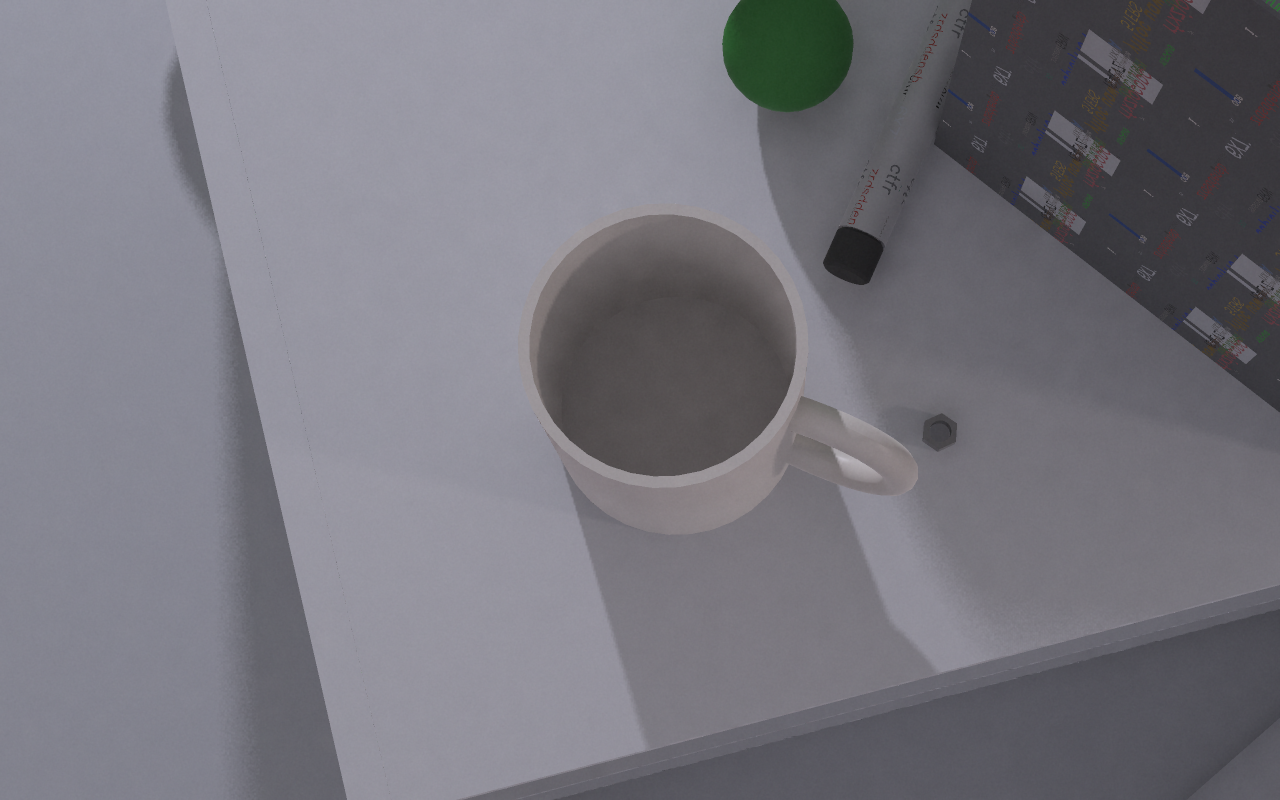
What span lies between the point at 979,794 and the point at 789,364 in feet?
1.15

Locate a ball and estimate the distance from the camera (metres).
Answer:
[787, 51], 0.645 metres

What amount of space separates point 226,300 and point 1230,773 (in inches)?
18.72

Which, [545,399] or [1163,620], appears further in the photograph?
[1163,620]

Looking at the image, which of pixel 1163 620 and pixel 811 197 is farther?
pixel 1163 620

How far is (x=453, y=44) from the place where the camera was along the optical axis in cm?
69.1

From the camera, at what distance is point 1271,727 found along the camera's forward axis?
910 millimetres

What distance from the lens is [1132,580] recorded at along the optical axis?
0.65m

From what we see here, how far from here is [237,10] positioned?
2.286 feet

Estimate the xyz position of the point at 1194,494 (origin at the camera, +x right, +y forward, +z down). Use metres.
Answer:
(0.166, 0.653, 0.028)

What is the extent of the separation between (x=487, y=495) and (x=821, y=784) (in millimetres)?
317

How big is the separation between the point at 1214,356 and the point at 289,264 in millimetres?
284

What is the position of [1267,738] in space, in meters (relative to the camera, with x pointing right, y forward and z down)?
(0.256, 0.892, 0.138)

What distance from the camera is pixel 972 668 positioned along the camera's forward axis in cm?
78.2

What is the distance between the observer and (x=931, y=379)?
2.176ft

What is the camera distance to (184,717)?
0.94 meters

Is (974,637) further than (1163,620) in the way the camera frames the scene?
No

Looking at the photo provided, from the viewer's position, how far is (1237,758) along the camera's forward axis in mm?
906
